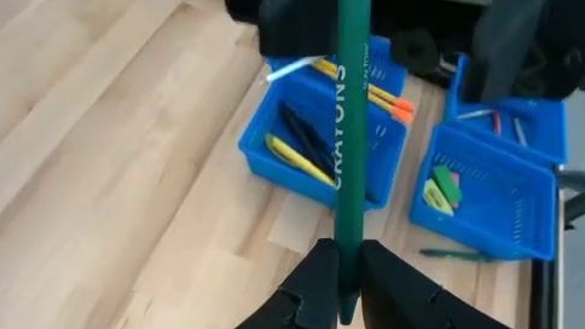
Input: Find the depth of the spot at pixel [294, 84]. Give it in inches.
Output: 17.0
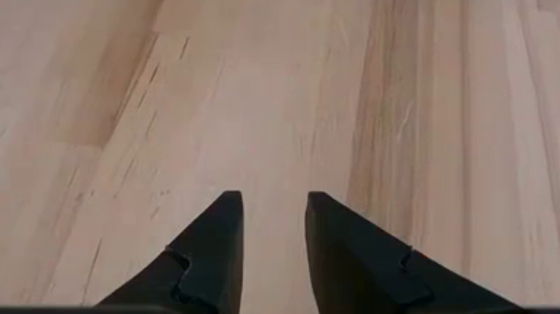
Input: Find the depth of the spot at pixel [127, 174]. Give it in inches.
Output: 7.9
